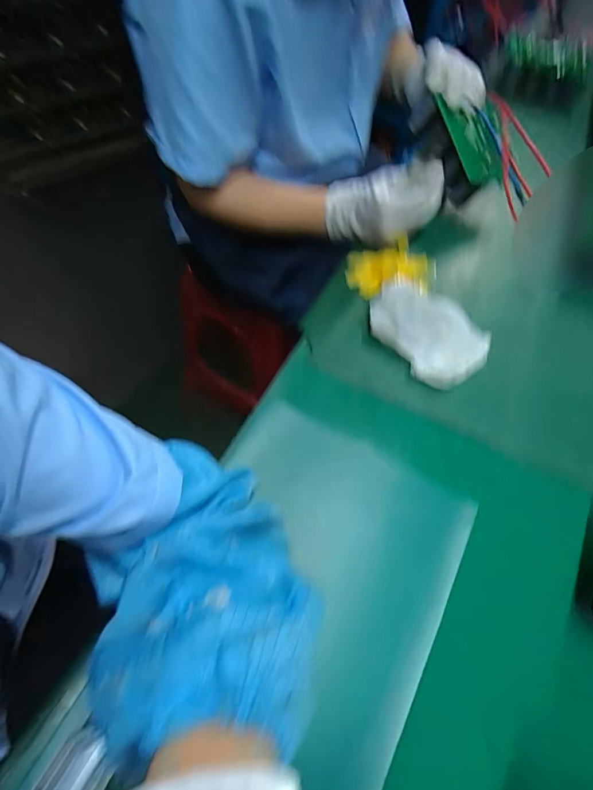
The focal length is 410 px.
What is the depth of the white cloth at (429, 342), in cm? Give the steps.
Opposite edges: (382, 286), (476, 372)
Physical span ≈ 14.4 cm
Span in pixels = √((476 - 382)² + (372 - 286)²) = 127 px
Depth = focal length · physical span / span in pixels = 410 · 14.4 / 127 = 46.5 cm
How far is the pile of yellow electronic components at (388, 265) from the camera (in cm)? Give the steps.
Opposite edges: (345, 278), (429, 260)
Physical span ≈ 11.0 cm
Span in pixels = √((429 - 345)² + (278 - 260)²) = 86 px
Depth = focal length · physical span / span in pixels = 410 · 11.0 / 86 = 52.4 cm
